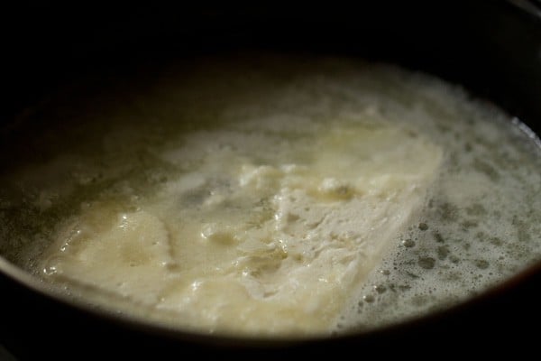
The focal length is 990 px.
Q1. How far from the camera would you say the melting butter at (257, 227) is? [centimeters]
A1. 26.1 cm.

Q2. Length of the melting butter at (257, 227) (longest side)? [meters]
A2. 0.105 m.

